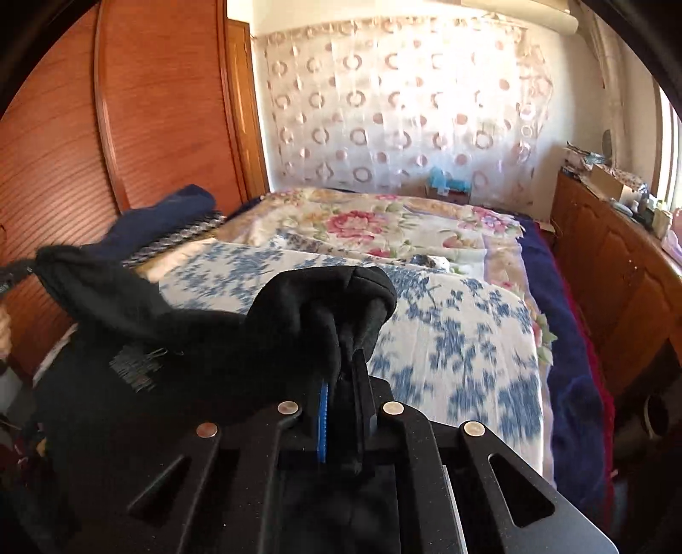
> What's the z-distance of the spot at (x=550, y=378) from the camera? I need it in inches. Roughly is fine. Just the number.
19
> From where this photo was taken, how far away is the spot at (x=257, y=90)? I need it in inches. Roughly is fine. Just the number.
66
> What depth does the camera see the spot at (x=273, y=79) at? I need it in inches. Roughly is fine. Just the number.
63
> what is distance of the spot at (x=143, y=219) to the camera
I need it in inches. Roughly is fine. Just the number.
13
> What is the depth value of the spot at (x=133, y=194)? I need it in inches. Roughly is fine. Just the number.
28
